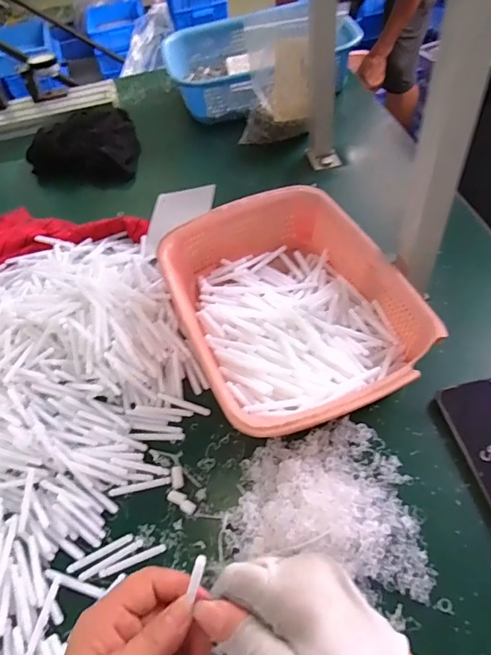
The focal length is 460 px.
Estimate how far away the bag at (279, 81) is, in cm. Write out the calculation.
Opposite edges: (275, 21), (274, 142)
Physical size ≈ 18.7 cm
Size in pixels = √((275 - 274)² + (142 - 21)²) = 121 px
Depth = focal length · physical size / size in pixels = 460 · 18.7 / 121 = 71.1 cm
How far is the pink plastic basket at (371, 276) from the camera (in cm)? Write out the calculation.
Opposite edges: (248, 196), (352, 412)
Physical size ≈ 26.1 cm
Size in pixels = √((352 - 248)² + (412 - 196)²) = 240 px
Depth = focal length · physical size / size in pixels = 460 · 26.1 / 240 = 50.0 cm
